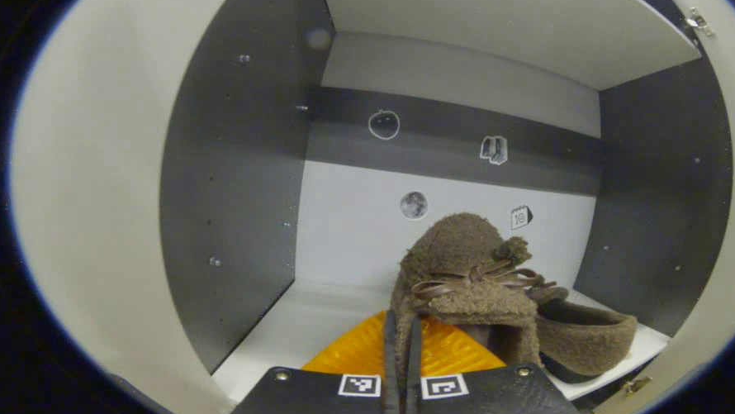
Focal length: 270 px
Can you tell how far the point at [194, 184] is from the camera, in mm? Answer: approx. 132 millimeters
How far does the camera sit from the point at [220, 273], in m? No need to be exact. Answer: approx. 0.18 meters
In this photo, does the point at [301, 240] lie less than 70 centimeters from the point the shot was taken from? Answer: yep
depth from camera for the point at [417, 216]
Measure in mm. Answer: approx. 377 millimeters
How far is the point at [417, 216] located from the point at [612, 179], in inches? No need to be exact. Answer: approx. 14 inches
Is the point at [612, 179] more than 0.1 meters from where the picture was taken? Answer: yep
